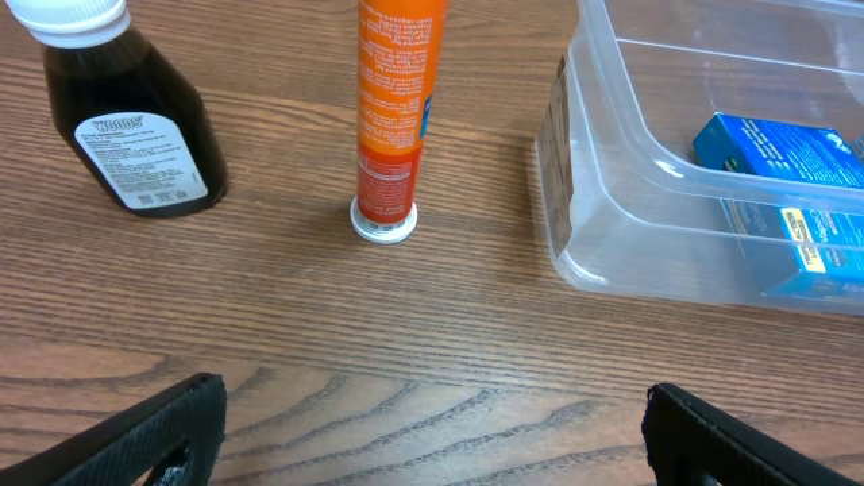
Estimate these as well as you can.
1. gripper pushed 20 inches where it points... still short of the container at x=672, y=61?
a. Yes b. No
b
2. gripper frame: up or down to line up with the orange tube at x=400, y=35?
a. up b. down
a
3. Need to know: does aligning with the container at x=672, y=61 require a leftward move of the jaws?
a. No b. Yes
a
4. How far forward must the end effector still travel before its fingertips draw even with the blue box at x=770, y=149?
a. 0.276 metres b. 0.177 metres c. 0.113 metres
b
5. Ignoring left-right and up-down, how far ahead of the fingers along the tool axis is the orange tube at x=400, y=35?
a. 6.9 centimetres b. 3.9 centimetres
a
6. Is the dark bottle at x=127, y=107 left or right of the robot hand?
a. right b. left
b
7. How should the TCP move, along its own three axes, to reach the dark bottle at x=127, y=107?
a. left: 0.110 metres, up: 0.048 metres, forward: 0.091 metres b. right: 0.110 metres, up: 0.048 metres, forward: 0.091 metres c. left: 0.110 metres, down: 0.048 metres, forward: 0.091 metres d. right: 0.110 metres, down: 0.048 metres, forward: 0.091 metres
a
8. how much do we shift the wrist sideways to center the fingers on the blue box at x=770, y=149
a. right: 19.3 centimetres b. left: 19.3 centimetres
a
